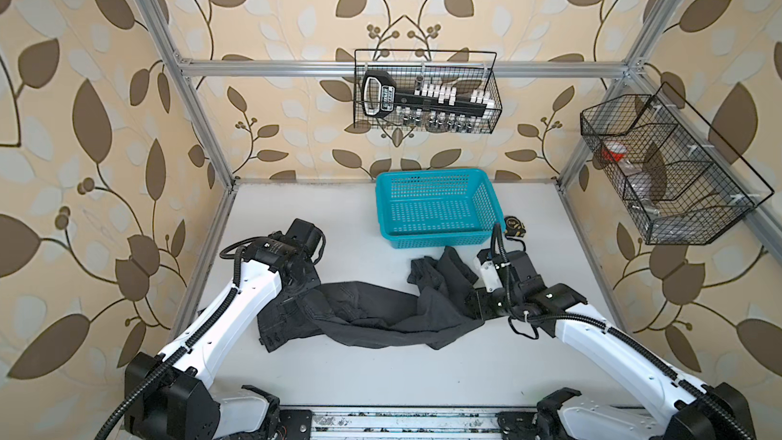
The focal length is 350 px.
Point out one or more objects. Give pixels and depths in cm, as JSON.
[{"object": "black white tool set", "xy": [380, 97], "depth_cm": 86.5}, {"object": "red white small item", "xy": [615, 153], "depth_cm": 82.3}]
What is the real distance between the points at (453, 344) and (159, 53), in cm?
102.5
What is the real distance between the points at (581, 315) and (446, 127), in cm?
55.5
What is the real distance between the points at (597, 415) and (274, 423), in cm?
57.4
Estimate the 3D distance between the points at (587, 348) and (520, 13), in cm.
75.8
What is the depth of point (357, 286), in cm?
95.6
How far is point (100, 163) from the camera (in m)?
0.70
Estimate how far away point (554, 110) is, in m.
1.05
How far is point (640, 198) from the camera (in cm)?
75.3
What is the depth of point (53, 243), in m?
0.60
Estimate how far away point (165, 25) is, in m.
0.86
